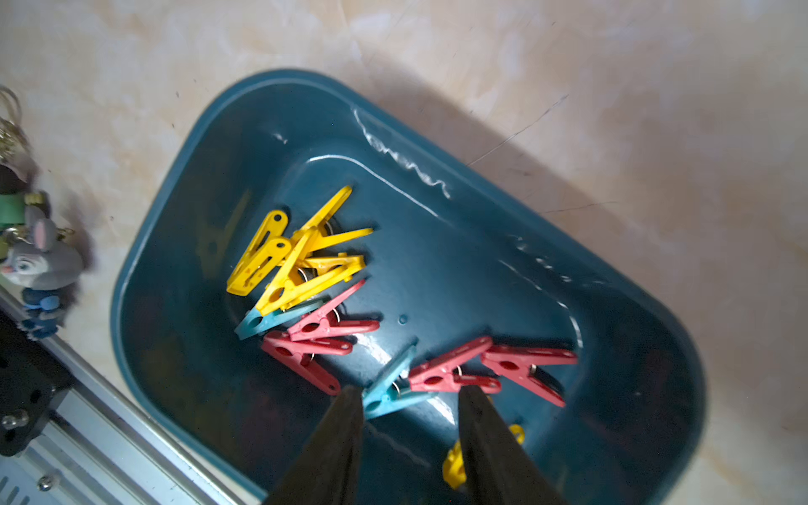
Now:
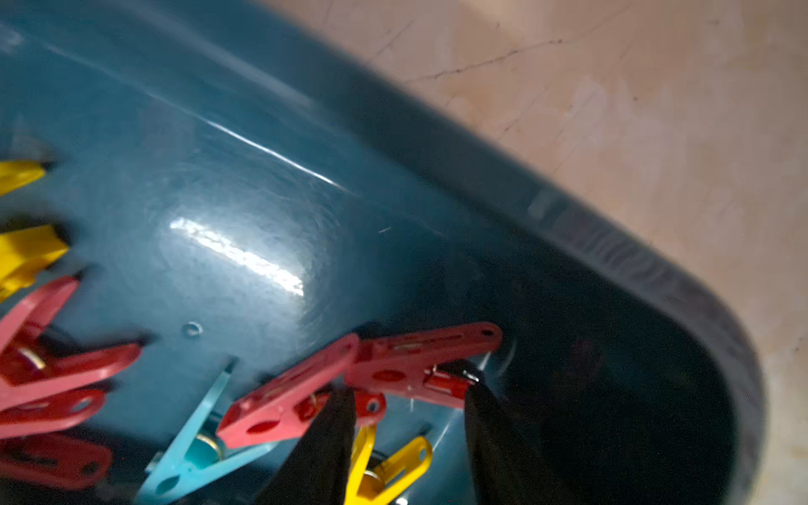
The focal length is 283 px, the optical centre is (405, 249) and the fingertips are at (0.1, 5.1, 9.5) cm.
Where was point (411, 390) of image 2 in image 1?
[521, 379]
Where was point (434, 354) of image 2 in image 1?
[535, 359]
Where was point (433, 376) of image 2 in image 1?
[533, 372]
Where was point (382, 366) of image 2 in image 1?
[505, 358]
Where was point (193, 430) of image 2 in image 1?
[391, 376]
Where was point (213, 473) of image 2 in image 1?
[398, 405]
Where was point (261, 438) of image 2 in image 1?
[432, 387]
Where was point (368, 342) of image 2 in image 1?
[495, 343]
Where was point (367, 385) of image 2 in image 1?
[494, 368]
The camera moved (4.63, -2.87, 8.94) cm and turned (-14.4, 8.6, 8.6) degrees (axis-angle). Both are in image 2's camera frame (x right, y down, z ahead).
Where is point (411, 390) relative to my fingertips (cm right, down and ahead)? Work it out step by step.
In image 1: (521, 379)
Lens distortion: small
Corrected for the turn = (521, 379) rotated by (14.4, -8.6, -8.6) degrees = (479, 283)
Disparity in y = 283 − 390 = -107 px
Pixels from centre = 283 − 249 = 34 px
Depth = (focal length × move down − pixels from centre × move ahead) / disparity = (283 × (-2.87) − 34 × 8.94) / (-107) = (-812.21 − 303.96) / (-107) = -1116.17 / (-107) = 10.4 cm
Right of the camera ≈ 0.2 cm
Down from the camera ≈ 4.9 cm
From the fingertips = (right, down, depth) − fingertips = (0.2, 4.9, 10.4) − (0.1, 5.1, 9.5) = (0.1, -0.2, 0.9) cm
Between the fingers? maybe
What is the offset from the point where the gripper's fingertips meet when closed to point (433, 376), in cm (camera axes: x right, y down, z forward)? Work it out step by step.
In image 1: (533, 372)
Lens distortion: small
Corrected for the turn = (533, 372) rotated by (14.4, -8.6, -8.6) degrees = (488, 275)
Disparity in y = 275 − 376 = -101 px
Pixels from centre = 275 − 249 = 26 px
Depth = (focal length × move down − pixels from centre × move ahead) / disparity = (283 × (-2.87) − 26 × 8.94) / (-101) = (-812.21 − 232.44) / (-101) = -1044.65 / (-101) = 10.3 cm
Right of the camera ≈ 1.0 cm
Down from the camera ≈ 4.3 cm
From the fingertips = (right, down, depth) − fingertips = (1.0, 4.3, 10.3) − (0.1, 5.1, 9.5) = (0.9, -0.8, 0.8) cm
Between the fingers? maybe
